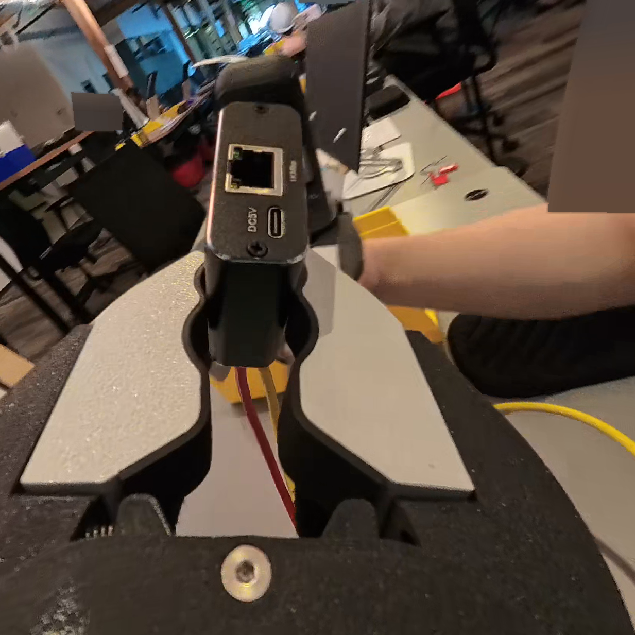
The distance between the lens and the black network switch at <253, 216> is 9 cm.
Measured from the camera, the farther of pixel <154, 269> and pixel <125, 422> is pixel <154, 269>.
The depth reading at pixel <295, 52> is 229 cm.
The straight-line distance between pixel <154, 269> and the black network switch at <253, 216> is 148 cm.
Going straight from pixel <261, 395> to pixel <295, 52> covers 240 cm.
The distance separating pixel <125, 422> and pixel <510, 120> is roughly 296 cm.
